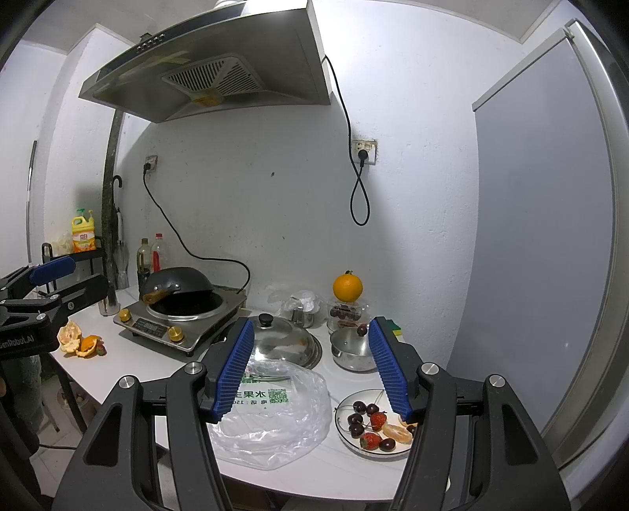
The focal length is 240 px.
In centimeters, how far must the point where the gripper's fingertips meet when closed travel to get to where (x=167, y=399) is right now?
8.6

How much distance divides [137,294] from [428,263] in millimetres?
1276

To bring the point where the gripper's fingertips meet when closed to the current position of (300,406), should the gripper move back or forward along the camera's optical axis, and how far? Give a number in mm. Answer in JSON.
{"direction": "forward", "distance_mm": 303}

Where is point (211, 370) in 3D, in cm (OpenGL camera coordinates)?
(-3.7, -4.2, -7.7)

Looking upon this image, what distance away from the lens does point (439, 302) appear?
839 millimetres

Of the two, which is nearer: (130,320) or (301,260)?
(130,320)

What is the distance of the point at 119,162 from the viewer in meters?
1.008

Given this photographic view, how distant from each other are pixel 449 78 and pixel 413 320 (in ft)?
3.399

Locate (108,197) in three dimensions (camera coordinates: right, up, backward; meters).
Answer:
(-1.105, 0.319, -0.943)

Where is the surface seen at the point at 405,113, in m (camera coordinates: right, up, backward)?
(0.362, 0.549, -0.758)

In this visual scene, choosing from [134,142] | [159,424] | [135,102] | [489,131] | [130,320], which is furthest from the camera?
[134,142]

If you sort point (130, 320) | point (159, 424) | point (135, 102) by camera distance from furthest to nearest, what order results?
point (135, 102), point (130, 320), point (159, 424)

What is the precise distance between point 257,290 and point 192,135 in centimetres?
76.6

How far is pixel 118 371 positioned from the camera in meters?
0.415

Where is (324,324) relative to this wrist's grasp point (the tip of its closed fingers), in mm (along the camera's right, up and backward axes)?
(47, -216, -747)

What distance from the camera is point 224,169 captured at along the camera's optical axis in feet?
2.977

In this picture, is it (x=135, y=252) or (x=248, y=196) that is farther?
(x=135, y=252)

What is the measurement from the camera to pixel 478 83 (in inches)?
26.05

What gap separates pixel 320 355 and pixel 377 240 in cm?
44.4

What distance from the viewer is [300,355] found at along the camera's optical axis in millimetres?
616

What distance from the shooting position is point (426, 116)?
745mm

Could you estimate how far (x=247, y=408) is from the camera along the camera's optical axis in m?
0.418

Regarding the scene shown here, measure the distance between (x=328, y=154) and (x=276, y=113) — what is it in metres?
0.284

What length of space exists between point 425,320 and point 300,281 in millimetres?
521

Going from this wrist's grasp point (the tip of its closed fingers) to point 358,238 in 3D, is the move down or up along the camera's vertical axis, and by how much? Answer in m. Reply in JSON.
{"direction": "up", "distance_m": 0.102}

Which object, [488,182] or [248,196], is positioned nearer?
[488,182]

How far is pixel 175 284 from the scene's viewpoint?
0.718 metres
